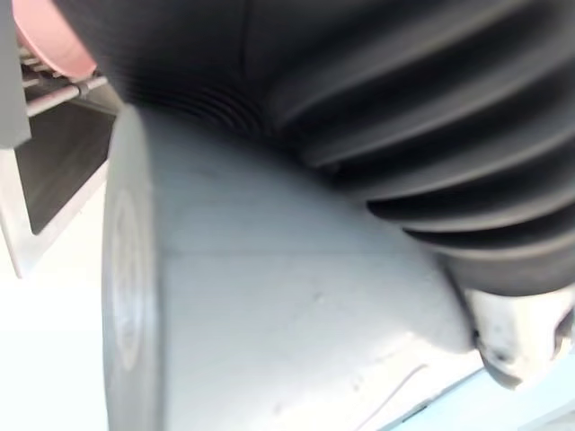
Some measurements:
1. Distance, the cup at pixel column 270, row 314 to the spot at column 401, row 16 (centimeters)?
Approximately 5.7 centimeters.
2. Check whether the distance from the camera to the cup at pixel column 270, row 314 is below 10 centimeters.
yes
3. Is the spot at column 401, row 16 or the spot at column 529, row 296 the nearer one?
The spot at column 401, row 16 sits closer.
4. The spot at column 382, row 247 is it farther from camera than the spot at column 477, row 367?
no
